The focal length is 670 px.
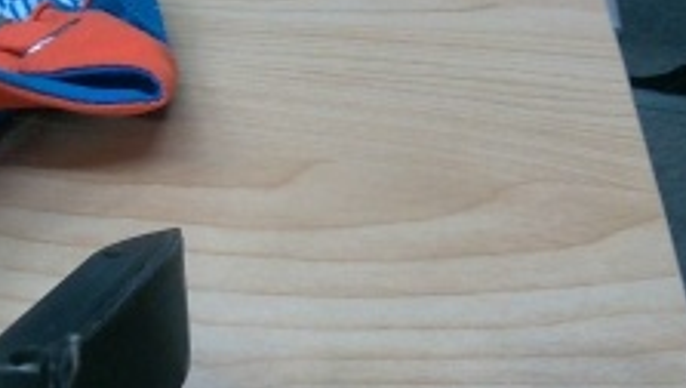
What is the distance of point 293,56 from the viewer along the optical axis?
0.724ft

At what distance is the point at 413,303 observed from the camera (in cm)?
14.9

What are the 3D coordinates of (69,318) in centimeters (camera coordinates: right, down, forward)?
(-2.9, 1.3, 7.1)

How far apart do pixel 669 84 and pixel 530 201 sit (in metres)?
1.23

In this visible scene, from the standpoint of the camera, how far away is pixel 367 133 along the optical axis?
19.2cm

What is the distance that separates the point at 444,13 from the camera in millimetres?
244

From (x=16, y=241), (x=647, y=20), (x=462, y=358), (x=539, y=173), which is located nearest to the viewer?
(x=462, y=358)

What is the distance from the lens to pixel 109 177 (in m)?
0.18

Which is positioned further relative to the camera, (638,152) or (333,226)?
(638,152)

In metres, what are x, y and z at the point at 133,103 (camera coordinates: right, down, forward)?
(-0.051, -0.022, 0.169)

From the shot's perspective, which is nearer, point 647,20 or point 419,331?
point 419,331

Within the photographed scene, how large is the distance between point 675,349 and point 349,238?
7.8 centimetres

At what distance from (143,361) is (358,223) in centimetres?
9.1

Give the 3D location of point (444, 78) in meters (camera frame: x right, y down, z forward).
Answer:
(0.032, -0.036, 0.214)

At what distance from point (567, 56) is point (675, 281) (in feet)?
0.32

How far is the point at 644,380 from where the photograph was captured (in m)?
0.14

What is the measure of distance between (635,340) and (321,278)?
0.234 ft

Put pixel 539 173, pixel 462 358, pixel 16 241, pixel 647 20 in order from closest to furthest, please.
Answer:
pixel 462 358 → pixel 16 241 → pixel 539 173 → pixel 647 20

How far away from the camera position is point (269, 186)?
0.578 feet

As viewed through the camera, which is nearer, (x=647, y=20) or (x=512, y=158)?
(x=512, y=158)

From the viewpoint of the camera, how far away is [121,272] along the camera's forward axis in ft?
0.27

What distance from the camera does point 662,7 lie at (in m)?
1.49
